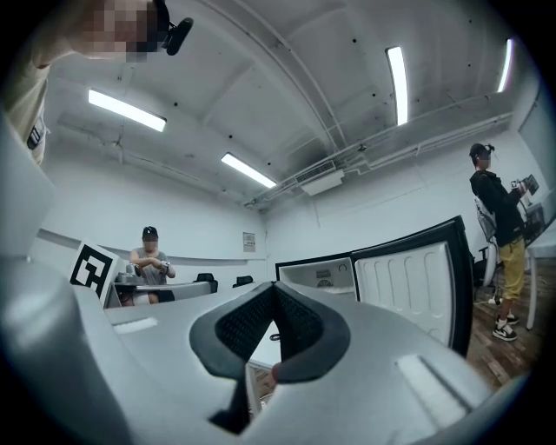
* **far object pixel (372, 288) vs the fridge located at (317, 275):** the fridge located at (317, 275)
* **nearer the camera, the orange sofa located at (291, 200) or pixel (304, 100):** not visible
